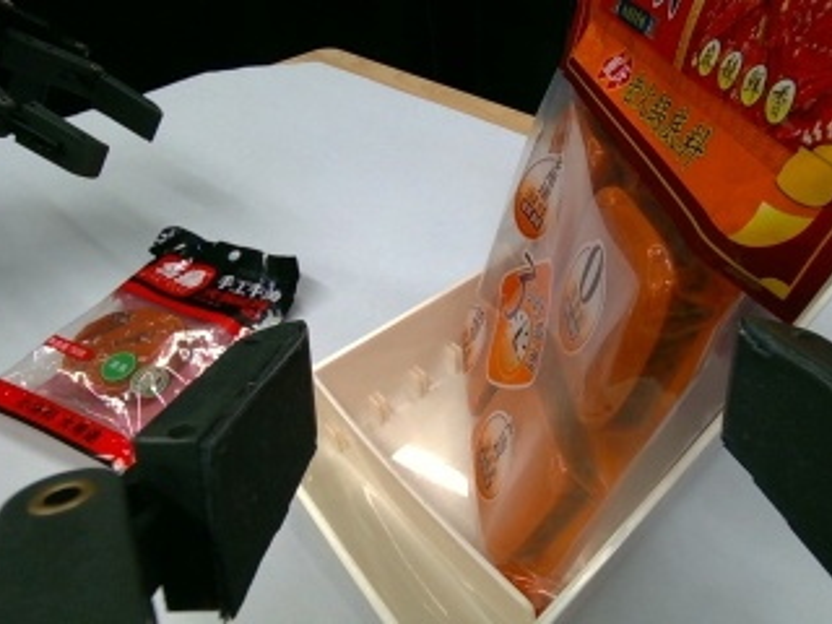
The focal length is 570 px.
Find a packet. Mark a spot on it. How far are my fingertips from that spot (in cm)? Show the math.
Where the fingertips would meet: at (517, 345), depth ≈ 11.2 cm
Packet: at (94, 383), depth ≈ 28.6 cm
Ahead = object depth − fingertip depth = 28.6 − 11.2 = 17.4 cm
Right of the fingertips ≈ -20.1 cm
Down from the fingertips ≈ 3.0 cm
Total distance = √(ahead² + right² + down²) = √(17.4² + (-20.1)² + 3.0²) = 26.8 cm
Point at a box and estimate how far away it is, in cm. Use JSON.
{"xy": [422, 503], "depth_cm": 19.0}
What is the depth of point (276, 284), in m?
0.354
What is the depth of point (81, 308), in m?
0.353
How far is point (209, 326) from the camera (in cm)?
32.0
